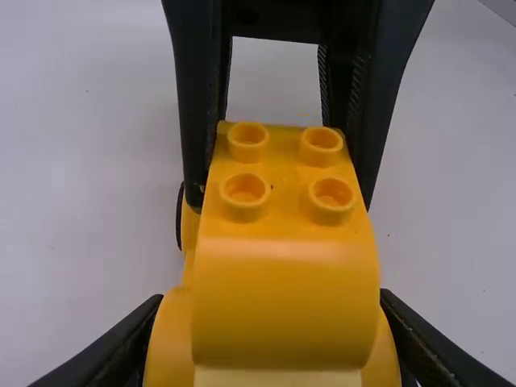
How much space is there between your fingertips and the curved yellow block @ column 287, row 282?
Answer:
44 mm
